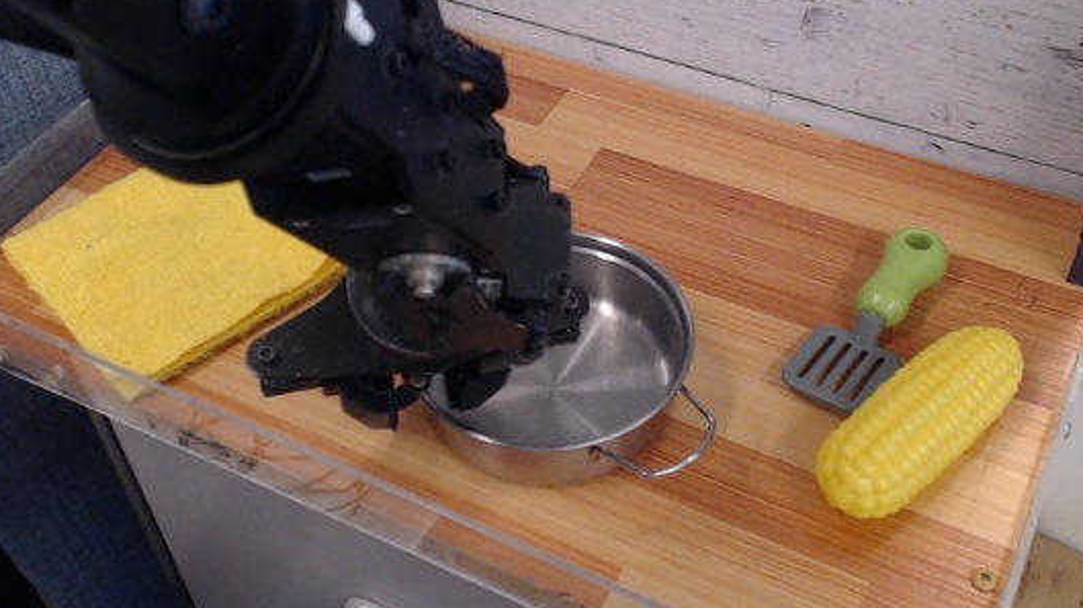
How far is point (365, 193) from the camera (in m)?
0.235
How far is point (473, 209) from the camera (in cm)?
24.8
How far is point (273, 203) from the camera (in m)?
0.237
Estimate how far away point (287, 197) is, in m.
0.243
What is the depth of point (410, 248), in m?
0.253
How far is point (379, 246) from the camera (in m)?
0.251
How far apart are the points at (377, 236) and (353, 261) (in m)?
0.018
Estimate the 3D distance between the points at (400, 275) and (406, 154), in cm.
5.0
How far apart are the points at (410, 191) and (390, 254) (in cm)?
3.2
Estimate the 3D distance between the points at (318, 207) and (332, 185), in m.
0.005
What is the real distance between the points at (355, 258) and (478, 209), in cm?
2.9
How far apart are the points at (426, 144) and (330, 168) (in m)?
0.018
